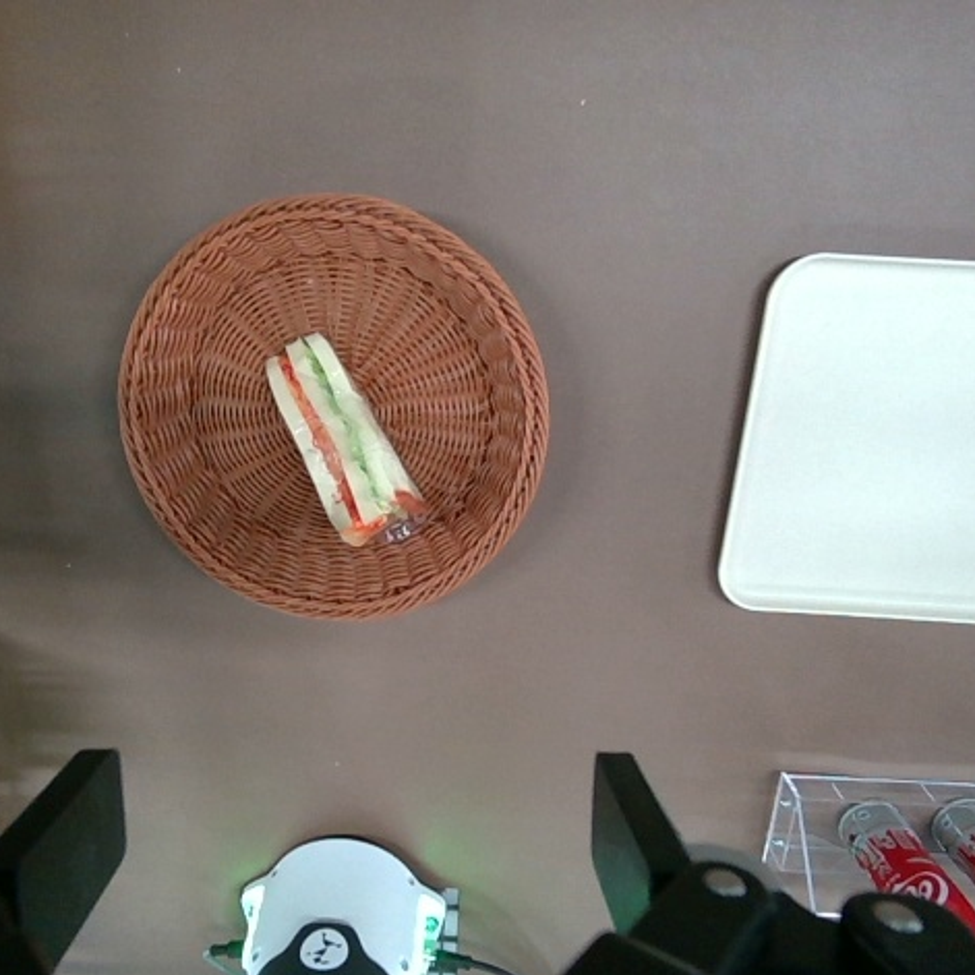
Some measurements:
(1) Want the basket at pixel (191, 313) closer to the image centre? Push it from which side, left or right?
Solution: Left
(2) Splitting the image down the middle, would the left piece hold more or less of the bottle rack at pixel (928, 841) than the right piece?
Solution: Less
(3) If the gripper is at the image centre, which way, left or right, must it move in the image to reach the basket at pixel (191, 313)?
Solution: Left
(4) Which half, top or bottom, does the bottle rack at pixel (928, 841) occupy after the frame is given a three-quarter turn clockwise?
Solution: Top
